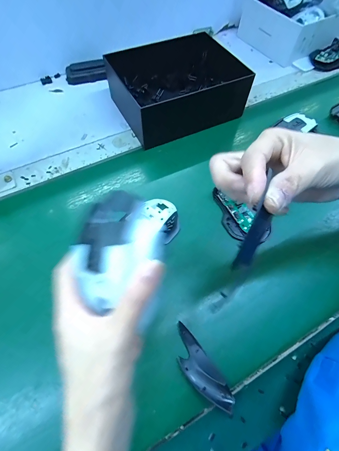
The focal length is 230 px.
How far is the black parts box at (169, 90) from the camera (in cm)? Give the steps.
Edge pixels: (115, 104), (252, 70)
Actual size ≈ 28.6 cm
Apparent size = sqrt((252 - 115)^2 + (104 - 70)^2) = 141 px
Depth = focal length * actual size / apparent size = 230 * 28.6 / 141 = 46.7 cm
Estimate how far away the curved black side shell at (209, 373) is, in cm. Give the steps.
Edge pixels: (177, 326), (234, 403)
Actual size ≈ 11.4 cm
Apparent size = sqrt((234 - 177)^2 + (403 - 326)^2) = 96 px
Depth = focal length * actual size / apparent size = 230 * 11.4 / 96 = 27.3 cm
